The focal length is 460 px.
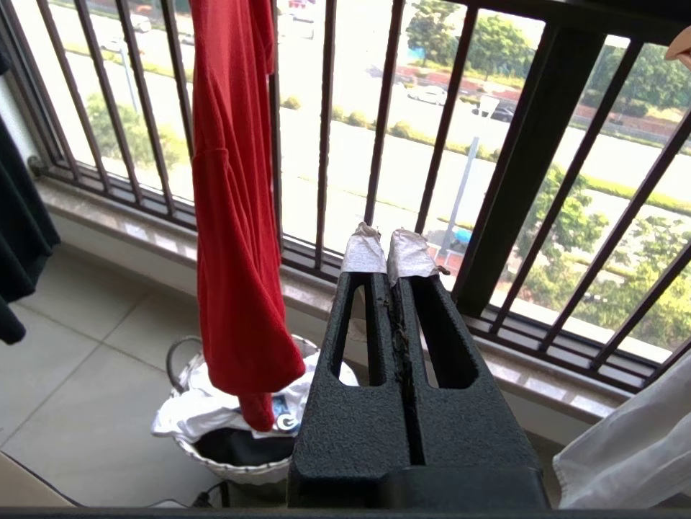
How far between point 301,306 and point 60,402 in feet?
2.52

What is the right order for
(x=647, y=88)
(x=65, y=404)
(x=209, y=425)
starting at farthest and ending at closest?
(x=65, y=404) > (x=209, y=425) > (x=647, y=88)

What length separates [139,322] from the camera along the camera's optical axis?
1.53 m

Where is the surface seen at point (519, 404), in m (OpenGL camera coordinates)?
(0.403, -0.339, -1.101)

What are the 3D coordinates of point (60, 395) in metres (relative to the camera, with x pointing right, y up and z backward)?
(-0.845, -0.400, -1.371)

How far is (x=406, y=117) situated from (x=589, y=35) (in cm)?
36.7

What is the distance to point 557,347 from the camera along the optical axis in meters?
1.05

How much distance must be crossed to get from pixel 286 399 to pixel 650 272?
75.7cm

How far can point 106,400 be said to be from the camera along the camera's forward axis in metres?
1.35

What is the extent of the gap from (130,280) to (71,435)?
1.821ft

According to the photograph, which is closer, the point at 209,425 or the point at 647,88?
the point at 647,88

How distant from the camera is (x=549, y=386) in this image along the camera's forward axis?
1.07 m

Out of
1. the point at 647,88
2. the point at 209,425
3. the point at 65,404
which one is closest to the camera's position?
the point at 647,88

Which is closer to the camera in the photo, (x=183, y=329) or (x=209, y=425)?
(x=209, y=425)

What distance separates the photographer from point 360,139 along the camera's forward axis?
1072 mm

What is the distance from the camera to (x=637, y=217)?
80.5 centimetres

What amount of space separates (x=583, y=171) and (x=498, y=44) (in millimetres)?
259

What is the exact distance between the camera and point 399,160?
1.04m

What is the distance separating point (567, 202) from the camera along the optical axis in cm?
85.3

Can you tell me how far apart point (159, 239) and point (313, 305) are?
1.949ft

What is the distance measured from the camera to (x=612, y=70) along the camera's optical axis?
0.71 metres

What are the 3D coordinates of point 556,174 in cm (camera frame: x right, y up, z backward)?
(37.5, 15.3, -84.4)

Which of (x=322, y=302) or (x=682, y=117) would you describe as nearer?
(x=682, y=117)
